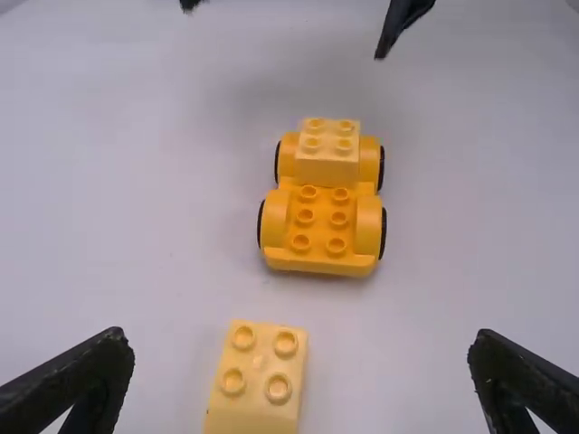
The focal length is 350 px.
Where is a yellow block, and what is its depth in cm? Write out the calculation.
Location: (256, 392)
Opposite edges: (216, 376), (302, 387)
Apparent size = √((302 - 216)² + (387 - 376)²) = 87 px
Real size ≈ 3.1 cm
Distance = focal length × real size / apparent size = 350 × 3.1 / 87 = 12.5 cm
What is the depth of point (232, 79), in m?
0.31
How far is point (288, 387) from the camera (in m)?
0.12
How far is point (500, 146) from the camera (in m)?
0.24
